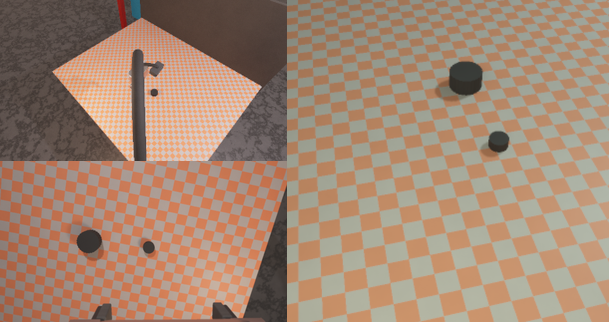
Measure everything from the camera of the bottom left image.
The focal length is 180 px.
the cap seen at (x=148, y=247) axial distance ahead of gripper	25.5 cm.
